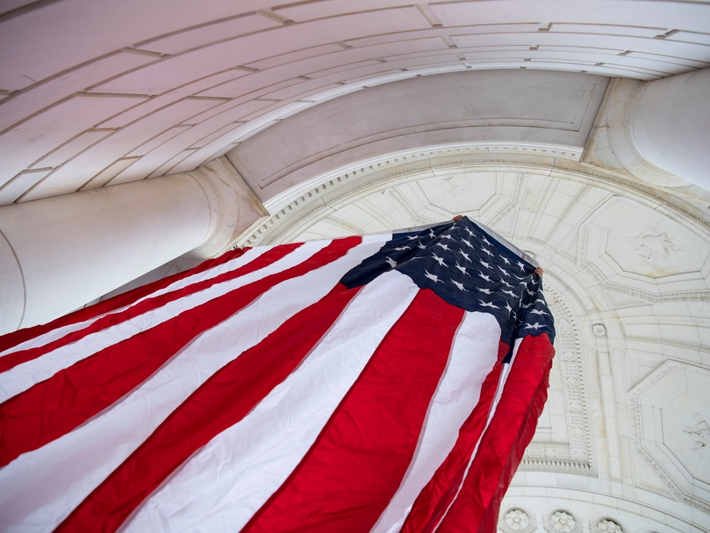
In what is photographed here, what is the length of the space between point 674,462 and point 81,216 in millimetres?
10929

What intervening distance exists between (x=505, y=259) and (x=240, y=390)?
13.1 feet

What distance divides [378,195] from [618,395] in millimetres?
6716

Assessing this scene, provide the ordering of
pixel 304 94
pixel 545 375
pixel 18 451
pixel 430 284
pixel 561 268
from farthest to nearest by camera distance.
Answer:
pixel 561 268 → pixel 304 94 → pixel 430 284 → pixel 545 375 → pixel 18 451

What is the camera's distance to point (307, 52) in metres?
3.45

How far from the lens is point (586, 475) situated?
918cm

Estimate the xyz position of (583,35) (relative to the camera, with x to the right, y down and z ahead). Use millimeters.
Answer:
(1844, -1863, 3432)

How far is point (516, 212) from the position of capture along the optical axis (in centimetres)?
875

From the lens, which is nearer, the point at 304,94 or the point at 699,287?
the point at 304,94

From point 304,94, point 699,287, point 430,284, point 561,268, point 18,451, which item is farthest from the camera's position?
point 561,268

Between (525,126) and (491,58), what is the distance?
1.78 meters

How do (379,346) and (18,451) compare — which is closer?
(18,451)

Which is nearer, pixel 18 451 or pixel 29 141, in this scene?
pixel 18 451

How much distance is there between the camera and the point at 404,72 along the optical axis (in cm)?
556

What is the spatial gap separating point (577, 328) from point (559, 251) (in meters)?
1.77

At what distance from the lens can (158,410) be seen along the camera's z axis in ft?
8.71

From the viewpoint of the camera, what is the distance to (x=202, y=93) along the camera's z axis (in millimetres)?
3604

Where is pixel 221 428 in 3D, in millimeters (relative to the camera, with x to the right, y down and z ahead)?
(-760, 927, 2517)

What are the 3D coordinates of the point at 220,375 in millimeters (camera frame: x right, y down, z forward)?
(-920, 748, 3010)

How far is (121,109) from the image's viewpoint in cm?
316

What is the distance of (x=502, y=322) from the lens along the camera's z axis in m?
4.12

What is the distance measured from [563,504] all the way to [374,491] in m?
8.88

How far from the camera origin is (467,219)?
5942 mm
